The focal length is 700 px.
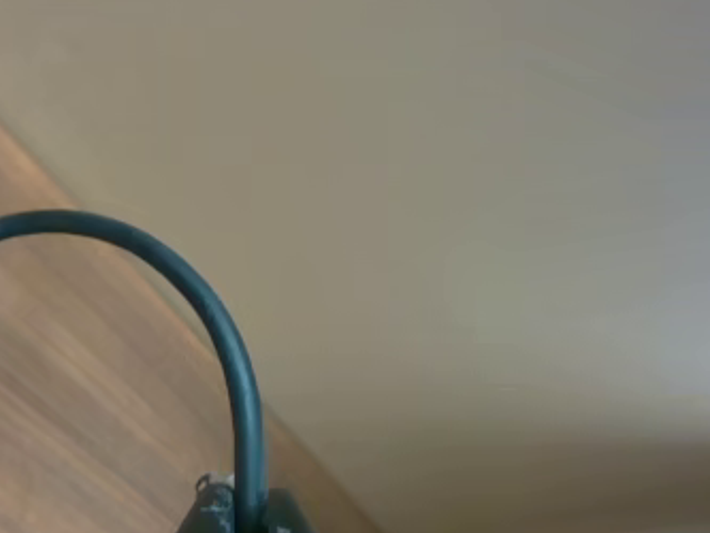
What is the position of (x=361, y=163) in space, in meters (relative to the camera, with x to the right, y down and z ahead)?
(0.003, -0.099, 0.670)

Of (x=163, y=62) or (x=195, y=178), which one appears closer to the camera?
(x=163, y=62)

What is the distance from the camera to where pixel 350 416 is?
93.2 centimetres

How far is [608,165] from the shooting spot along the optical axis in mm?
674

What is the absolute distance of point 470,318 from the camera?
80.6 cm

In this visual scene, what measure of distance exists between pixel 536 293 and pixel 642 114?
0.22 m

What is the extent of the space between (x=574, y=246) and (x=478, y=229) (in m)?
0.10

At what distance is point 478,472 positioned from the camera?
1009 mm

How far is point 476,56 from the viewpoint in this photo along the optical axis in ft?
1.98

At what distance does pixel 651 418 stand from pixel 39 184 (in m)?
0.78

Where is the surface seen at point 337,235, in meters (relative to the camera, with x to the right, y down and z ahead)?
(-0.021, -0.032, 0.729)

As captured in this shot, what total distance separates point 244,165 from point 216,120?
0.177ft

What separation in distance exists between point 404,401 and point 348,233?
28.5 cm

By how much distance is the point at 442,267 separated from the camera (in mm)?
758

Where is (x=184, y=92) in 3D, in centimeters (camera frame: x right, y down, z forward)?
(-15.7, -15.9, 62.0)

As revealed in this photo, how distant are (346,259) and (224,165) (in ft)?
0.55

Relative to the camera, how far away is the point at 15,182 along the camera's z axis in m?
0.62

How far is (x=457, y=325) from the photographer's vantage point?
2.671 feet

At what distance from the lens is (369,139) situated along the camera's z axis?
2.145 feet

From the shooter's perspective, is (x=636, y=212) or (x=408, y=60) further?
(x=636, y=212)

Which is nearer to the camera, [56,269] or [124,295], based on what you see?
[56,269]

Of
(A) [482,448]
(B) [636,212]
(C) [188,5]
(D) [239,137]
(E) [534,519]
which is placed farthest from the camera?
(E) [534,519]

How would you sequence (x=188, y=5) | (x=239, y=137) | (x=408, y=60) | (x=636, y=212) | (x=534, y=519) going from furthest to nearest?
(x=534, y=519) → (x=636, y=212) → (x=239, y=137) → (x=408, y=60) → (x=188, y=5)
